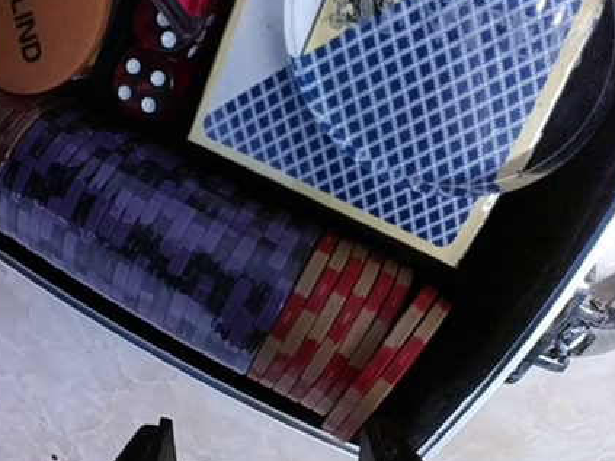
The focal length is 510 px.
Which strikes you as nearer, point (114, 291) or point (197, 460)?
point (114, 291)

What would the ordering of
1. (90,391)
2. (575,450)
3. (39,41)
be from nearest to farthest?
(39,41) → (575,450) → (90,391)

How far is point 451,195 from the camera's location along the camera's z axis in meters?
0.097

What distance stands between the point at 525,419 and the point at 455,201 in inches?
3.65

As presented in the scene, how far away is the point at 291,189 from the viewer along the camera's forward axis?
111mm

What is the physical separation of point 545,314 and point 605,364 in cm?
6.1

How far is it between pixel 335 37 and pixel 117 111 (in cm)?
5.8

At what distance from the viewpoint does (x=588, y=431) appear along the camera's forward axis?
14.7cm

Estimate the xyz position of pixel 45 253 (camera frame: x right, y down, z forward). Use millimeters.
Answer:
(-60, 6, 108)

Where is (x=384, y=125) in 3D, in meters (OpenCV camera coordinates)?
(0.015, -0.019, 0.094)

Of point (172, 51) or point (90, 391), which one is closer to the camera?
point (172, 51)

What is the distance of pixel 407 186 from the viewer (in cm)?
9.9

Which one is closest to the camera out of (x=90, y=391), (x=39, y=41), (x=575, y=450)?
(x=39, y=41)

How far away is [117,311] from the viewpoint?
4.85 inches

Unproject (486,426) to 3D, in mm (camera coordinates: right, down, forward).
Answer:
(59, 64, 154)

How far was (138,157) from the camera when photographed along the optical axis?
0.355ft

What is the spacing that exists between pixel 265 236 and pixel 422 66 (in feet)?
0.151

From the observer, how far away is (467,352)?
10.7 cm

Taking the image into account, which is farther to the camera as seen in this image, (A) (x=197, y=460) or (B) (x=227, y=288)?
(A) (x=197, y=460)

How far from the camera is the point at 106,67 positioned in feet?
0.368

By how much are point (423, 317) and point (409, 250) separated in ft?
0.050

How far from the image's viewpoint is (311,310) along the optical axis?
0.101 meters

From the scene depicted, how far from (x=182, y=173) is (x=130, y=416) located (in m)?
0.129
